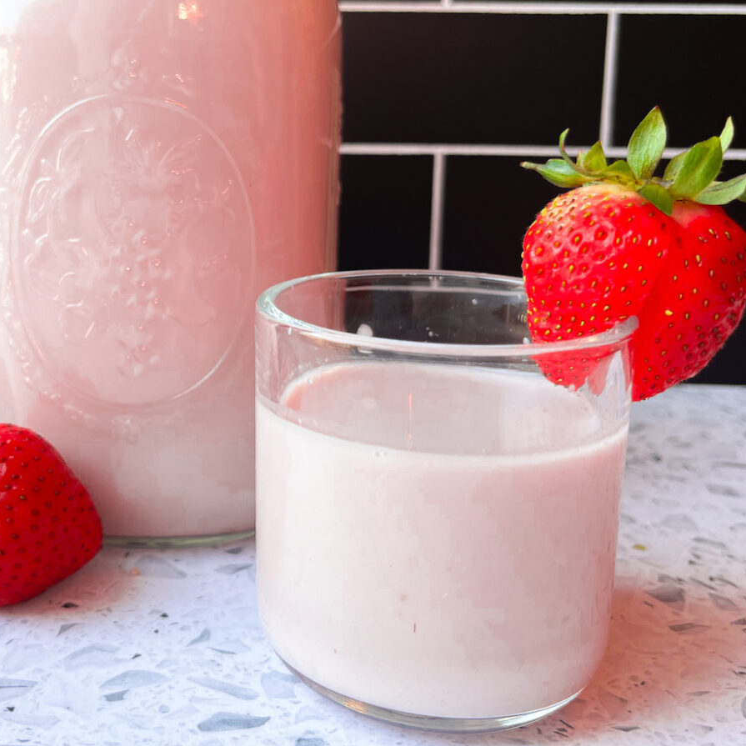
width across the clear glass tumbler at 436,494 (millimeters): 73
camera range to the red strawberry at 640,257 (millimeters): 265
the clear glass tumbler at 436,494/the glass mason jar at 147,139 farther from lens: glass mason jar
